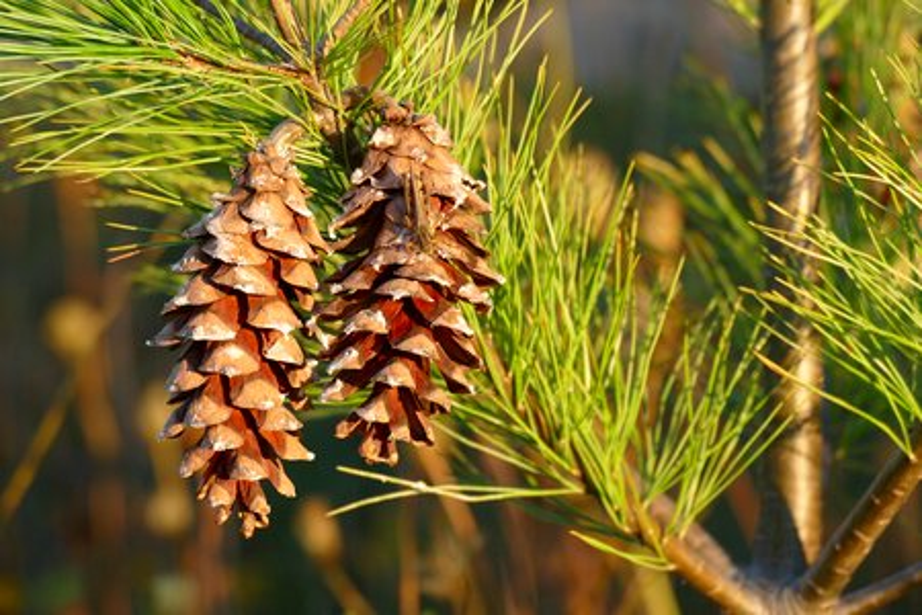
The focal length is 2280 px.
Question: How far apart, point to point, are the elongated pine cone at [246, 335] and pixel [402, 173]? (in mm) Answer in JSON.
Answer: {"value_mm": 68}

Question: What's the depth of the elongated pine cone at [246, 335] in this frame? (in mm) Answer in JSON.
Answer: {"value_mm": 694}

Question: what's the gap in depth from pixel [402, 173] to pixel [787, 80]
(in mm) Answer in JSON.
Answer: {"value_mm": 197}

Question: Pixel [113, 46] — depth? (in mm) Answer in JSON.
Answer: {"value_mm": 715}

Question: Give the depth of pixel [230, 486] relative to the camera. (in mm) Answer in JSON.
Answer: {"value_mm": 704}

